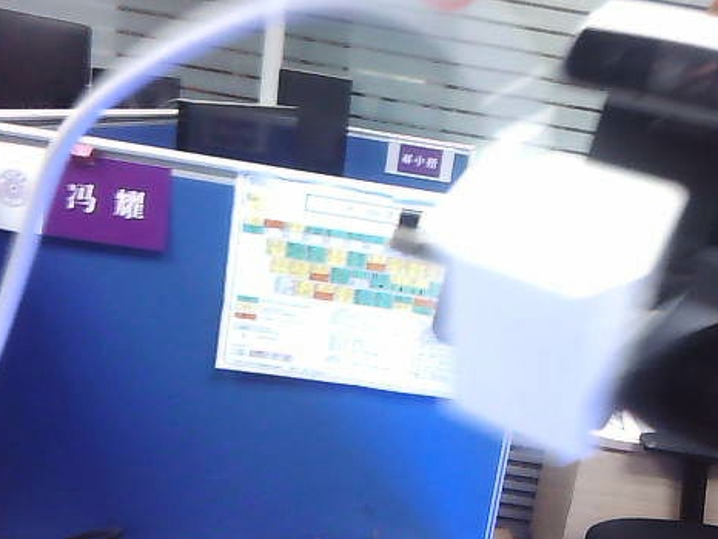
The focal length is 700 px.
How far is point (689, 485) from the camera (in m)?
1.45
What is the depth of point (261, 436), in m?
0.70
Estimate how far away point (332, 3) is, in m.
1.54
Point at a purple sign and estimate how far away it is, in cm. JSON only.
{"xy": [110, 200], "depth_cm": 63.4}
